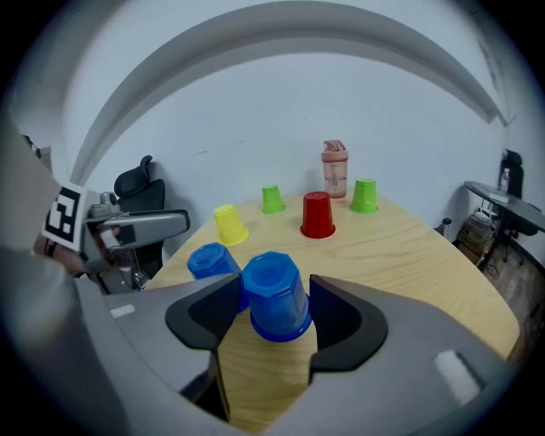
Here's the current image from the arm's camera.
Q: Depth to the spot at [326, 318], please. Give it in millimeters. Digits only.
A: 71
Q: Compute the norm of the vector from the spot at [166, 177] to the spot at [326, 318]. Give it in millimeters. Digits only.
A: 815
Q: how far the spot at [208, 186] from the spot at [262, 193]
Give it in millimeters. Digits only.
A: 339
